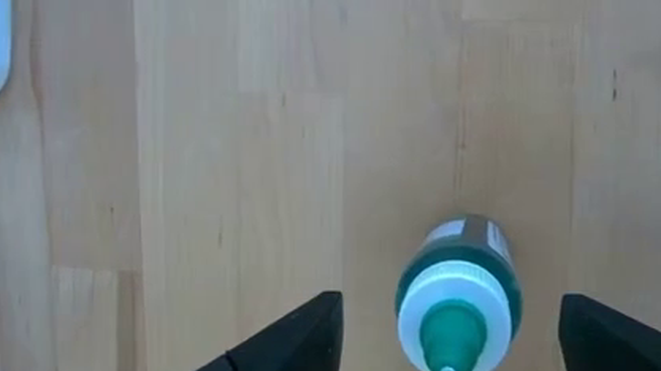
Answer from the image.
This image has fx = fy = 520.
Give the depth of point (x=248, y=349) relative to the camera. 3.1 inches.
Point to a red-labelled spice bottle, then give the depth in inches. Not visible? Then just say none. none
